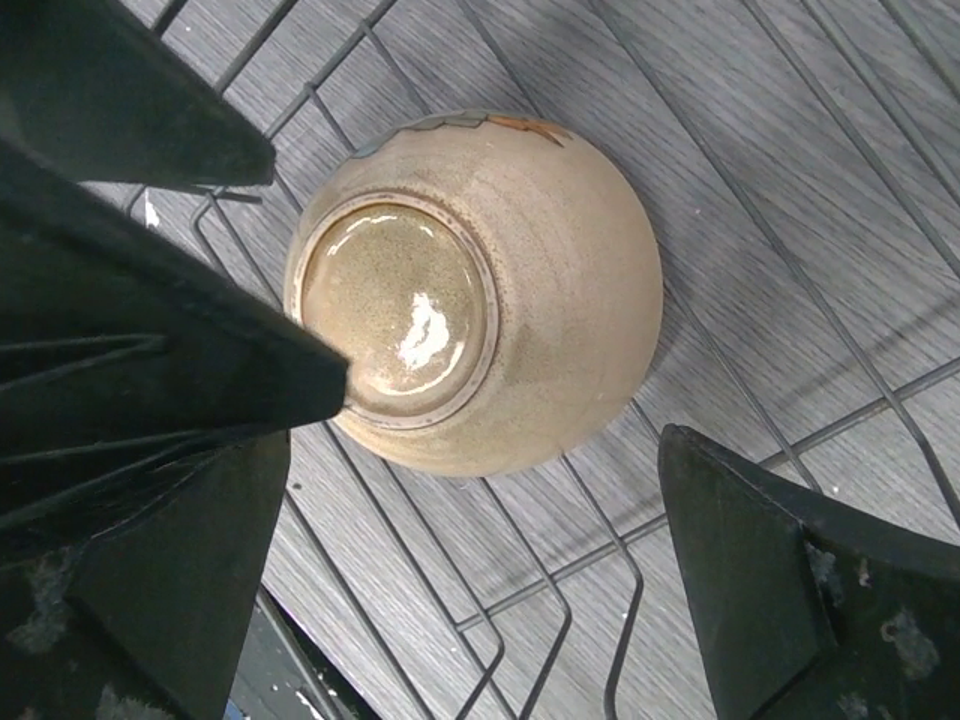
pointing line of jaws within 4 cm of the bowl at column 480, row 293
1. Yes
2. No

1.

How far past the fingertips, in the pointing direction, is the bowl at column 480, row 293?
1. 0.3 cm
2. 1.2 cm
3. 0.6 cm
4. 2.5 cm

4.

